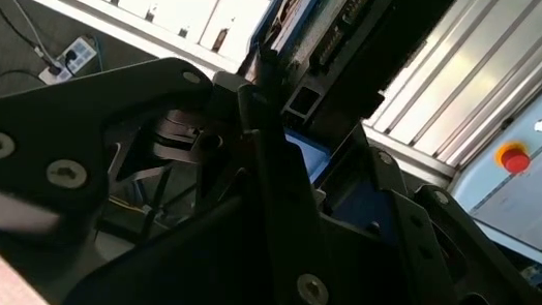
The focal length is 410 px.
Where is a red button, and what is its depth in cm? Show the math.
Pixel: (515, 159)
Edge pixels: (506, 151), (525, 170)
Size in pixels = sqrt((525 - 506)**2 + (170 - 151)**2) = 27 px
Actual size ~ 3.1 cm
Depth = focal length * actual size / size in pixels = 410 * 3.1 / 27 = 47.1 cm
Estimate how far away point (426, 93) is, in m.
0.50
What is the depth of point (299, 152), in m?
0.10
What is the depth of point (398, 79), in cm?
48.8
